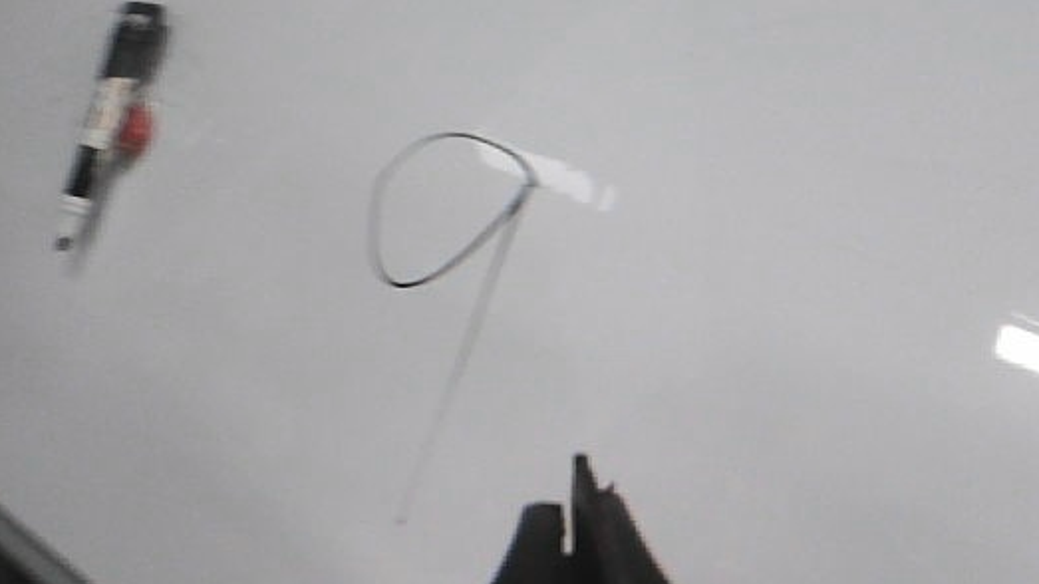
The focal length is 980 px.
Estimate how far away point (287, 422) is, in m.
0.481
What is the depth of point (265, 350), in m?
0.492
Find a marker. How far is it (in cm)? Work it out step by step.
Position in the image: (136, 46)
Opposite edges: (65, 250), (150, 4)
Size in pixels = sqrt((150 - 65)^2 + (250 - 4)^2) = 260 px
Actual size: about 14.5 cm
Distance = focal length * actual size / size in pixels = 980 * 14.5 / 260 = 54.7 cm
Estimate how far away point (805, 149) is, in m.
0.382
